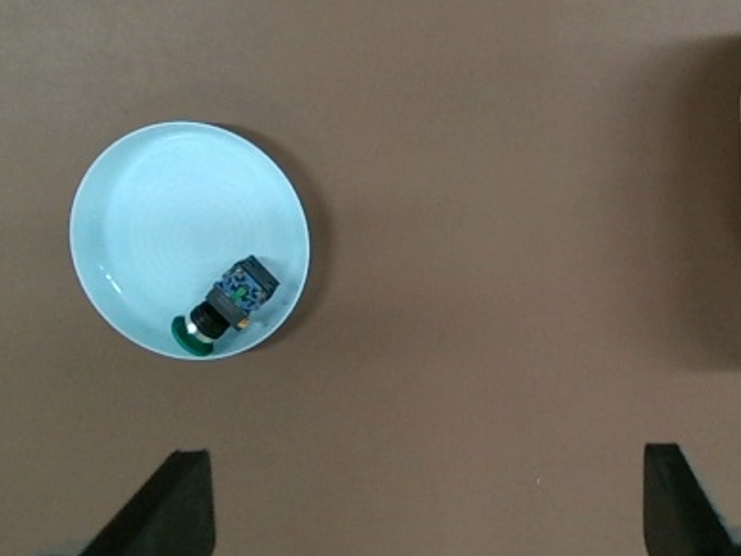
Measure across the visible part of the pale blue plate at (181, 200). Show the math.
Actual size ≈ 18.7 cm
Edge pixels: (70, 241), (308, 241)
Size in the image = 308 − 70 = 238 px
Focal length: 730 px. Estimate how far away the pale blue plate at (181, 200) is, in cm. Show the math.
Distance = focal length × actual size / size in the image = 730 × 18.7 / 238 = 57.4 cm
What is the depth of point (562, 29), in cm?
53.7
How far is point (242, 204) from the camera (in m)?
0.564
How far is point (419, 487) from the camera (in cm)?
59.8
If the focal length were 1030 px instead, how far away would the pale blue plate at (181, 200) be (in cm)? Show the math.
Distance = focal length × actual size / size in the image = 1030 × 18.7 / 238 = 80.9 cm
